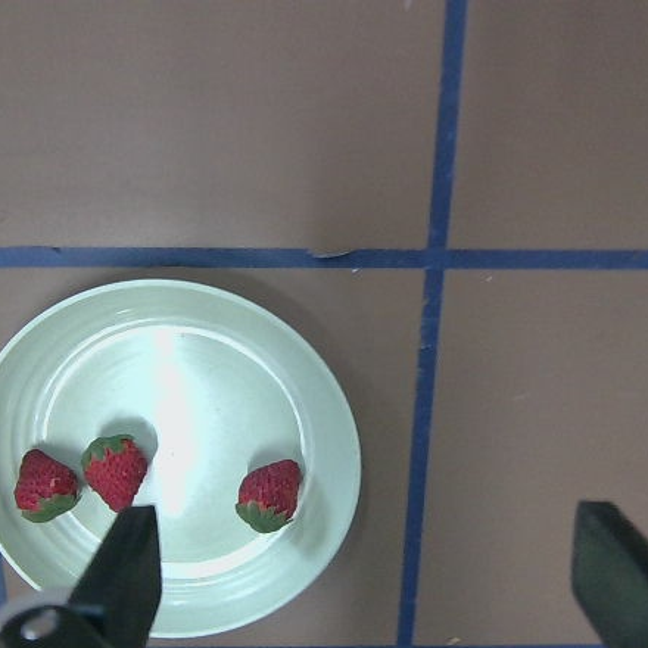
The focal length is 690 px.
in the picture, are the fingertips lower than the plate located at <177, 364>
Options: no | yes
yes

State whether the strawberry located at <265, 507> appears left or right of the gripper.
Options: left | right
left

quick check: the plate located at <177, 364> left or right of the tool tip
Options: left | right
left

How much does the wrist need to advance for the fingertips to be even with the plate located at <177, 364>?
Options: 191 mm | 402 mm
191 mm

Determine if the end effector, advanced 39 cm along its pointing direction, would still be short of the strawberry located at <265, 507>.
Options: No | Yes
No

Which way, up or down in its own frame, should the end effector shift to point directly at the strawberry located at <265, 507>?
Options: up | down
down

